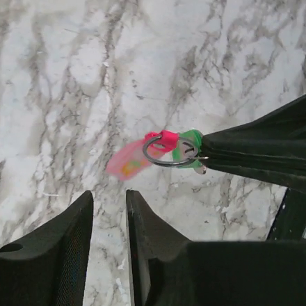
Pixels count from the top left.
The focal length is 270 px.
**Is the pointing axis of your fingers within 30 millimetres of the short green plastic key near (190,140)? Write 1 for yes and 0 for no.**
0

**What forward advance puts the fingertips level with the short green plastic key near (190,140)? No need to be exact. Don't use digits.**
twenty millimetres

